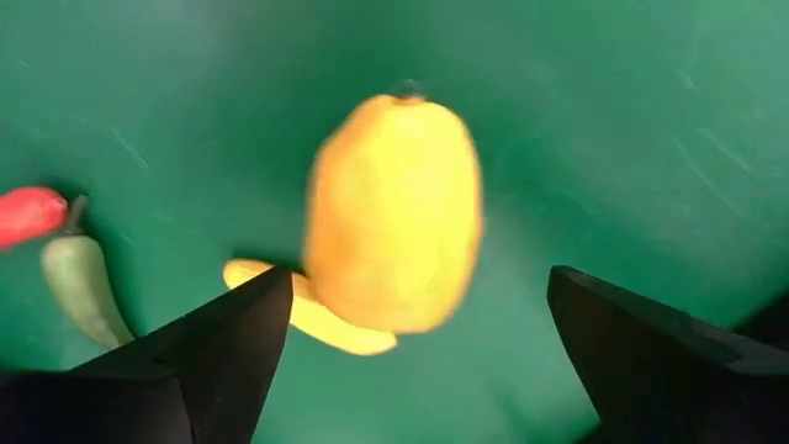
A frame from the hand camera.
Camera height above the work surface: 5.1 in
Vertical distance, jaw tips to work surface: 1.5 in
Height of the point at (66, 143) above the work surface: 0.0 in
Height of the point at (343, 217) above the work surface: 1.1 in
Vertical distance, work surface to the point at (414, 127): 1.1 in
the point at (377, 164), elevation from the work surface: 1.2 in
